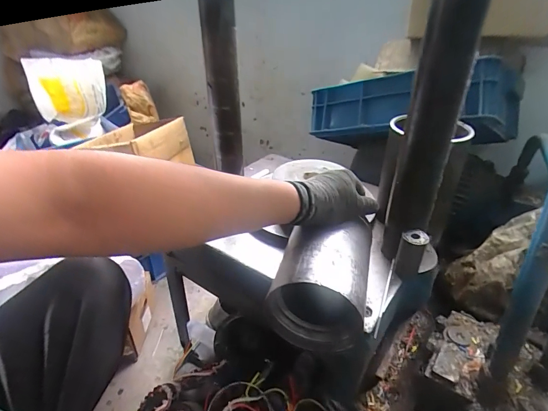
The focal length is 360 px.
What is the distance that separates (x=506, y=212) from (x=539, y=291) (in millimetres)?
448

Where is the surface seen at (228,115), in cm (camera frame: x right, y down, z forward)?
(-8.7, -17.3, 68.5)

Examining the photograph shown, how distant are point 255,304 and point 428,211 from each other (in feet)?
1.068

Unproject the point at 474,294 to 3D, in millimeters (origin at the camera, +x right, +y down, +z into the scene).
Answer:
(357, 160, 634)

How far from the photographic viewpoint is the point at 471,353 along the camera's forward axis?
537 millimetres

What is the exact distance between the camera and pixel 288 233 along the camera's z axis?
605 mm

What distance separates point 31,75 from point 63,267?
84.3cm

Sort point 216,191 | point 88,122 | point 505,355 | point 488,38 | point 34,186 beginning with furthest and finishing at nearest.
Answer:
point 88,122 > point 488,38 > point 505,355 > point 216,191 > point 34,186

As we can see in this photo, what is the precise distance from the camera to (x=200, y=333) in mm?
838

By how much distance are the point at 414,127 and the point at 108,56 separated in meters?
1.430

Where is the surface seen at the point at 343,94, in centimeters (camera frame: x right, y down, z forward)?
(16.4, -26.2, 84.3)

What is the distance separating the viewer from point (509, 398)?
483 millimetres

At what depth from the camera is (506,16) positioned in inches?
24.34

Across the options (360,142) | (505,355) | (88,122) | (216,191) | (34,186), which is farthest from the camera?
(88,122)

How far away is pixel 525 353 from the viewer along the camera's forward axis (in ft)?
1.832

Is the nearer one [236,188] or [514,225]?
[236,188]

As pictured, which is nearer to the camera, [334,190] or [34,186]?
[34,186]

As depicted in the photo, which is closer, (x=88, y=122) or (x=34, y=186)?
(x=34, y=186)

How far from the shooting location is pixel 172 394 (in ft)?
2.492

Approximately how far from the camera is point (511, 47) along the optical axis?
0.694 meters

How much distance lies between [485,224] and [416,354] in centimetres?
37.1

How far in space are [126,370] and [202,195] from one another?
0.709 metres

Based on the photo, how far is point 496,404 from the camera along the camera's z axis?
1.572 ft
